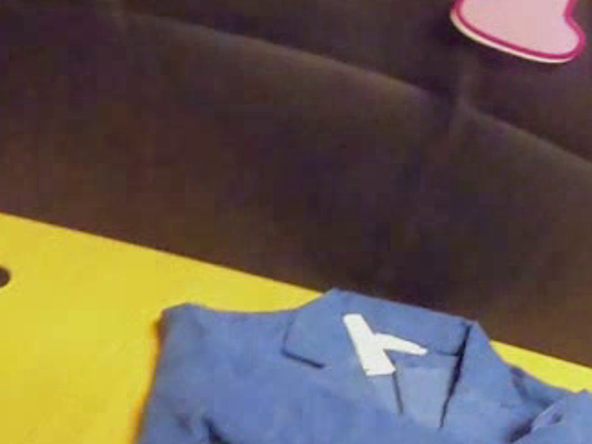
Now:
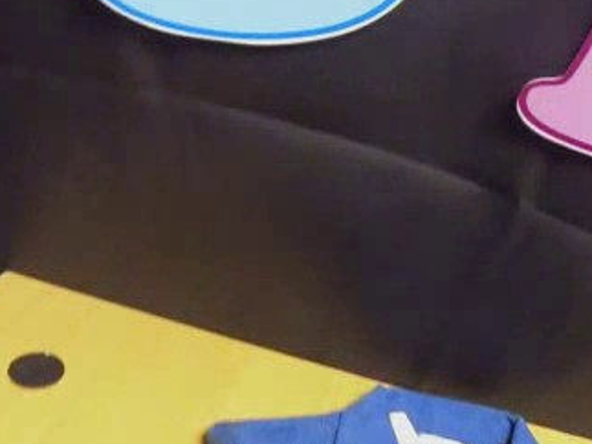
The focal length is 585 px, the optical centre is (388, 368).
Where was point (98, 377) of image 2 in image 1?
[44, 283]
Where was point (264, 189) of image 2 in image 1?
[217, 99]
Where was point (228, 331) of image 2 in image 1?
[176, 248]
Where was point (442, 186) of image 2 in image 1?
[384, 89]
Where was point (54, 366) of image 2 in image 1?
[0, 274]
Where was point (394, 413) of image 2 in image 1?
[349, 314]
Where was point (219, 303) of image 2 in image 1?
[168, 219]
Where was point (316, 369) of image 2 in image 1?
[264, 281]
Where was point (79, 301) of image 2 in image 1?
[29, 226]
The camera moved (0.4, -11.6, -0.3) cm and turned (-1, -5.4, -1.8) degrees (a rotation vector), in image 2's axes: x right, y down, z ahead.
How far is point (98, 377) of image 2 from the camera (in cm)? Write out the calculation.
Same point in image 1: (44, 283)
Lens distortion: too large to triangulate
Depth by eye ≈ 49.8 cm
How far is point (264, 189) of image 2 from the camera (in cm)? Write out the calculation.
Same point in image 1: (217, 99)
Lens distortion: too large to triangulate
Depth by eye ≈ 47.9 cm
